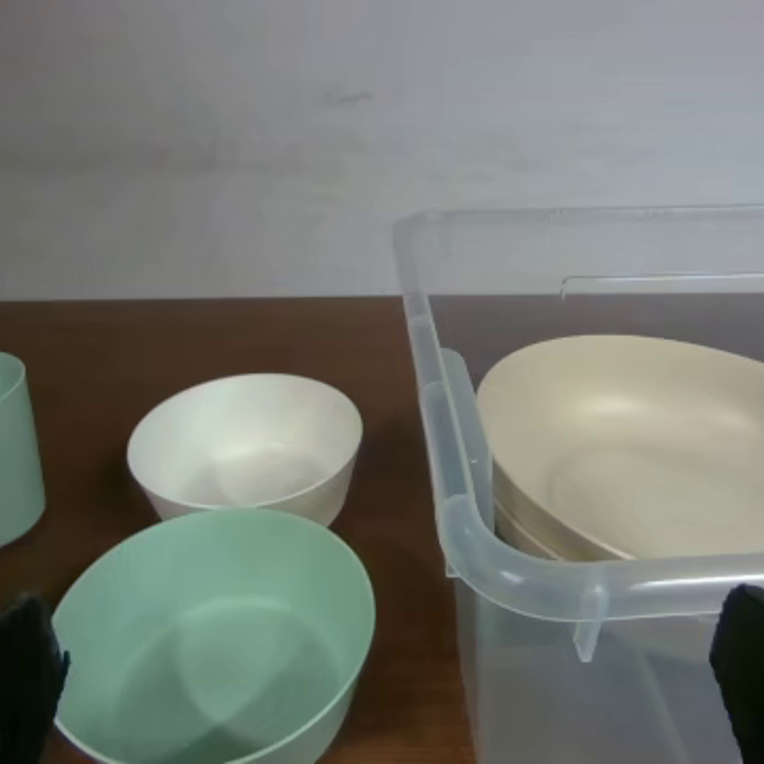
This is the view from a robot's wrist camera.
Q1. left shift needed to align gripper with the green bowl at pixel (215,618)?
1. No
2. Yes
A1. 2

Q2. fingertips to the green bowl at pixel (215,618), forward component along the tool axis only?
1. 6.2 in
2. 3.5 in
A2. 1

